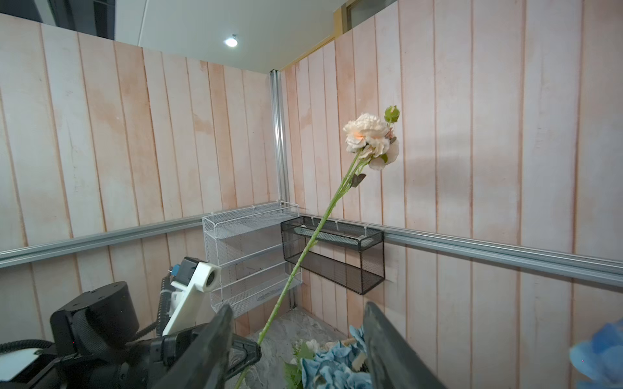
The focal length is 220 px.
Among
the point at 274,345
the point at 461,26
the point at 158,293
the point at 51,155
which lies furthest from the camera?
the point at 274,345

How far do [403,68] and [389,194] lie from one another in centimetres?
30.9

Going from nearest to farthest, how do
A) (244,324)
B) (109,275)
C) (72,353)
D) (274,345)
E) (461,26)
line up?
(72,353)
(461,26)
(109,275)
(274,345)
(244,324)

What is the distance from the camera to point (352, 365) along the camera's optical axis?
0.675ft

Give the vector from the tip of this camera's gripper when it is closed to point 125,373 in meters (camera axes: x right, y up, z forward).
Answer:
(-0.190, -0.142, 0.148)

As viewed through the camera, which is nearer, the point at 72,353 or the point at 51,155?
the point at 72,353

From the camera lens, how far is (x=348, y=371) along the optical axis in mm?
195

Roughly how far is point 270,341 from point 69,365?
2.045 ft

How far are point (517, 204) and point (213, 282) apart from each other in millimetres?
567

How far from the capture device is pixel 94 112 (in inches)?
22.76

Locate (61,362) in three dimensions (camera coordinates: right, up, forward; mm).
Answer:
(-262, -181, 242)

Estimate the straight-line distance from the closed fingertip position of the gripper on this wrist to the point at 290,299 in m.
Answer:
0.962

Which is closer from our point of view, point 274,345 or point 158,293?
point 158,293

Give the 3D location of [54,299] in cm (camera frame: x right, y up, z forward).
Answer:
(-59.6, -25.3, 53.5)

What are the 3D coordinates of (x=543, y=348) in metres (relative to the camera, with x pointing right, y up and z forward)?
(0.469, -0.281, 0.412)

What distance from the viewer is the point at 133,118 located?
2.069ft

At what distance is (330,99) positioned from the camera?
735mm

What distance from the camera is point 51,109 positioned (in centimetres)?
52.9

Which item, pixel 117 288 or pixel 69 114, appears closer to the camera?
pixel 117 288

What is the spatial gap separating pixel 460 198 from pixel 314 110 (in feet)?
1.713

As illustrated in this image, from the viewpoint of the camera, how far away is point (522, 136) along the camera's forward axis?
410 mm

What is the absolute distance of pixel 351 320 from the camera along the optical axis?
759mm

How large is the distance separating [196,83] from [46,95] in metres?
0.363

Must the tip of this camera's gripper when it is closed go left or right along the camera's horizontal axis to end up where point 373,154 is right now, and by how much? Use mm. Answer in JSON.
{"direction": "right", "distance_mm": 121}

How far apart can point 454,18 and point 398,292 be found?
0.644m

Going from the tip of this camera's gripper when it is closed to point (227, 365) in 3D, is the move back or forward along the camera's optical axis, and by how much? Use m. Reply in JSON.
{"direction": "back", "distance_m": 0.020}

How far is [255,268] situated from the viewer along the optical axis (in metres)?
0.829
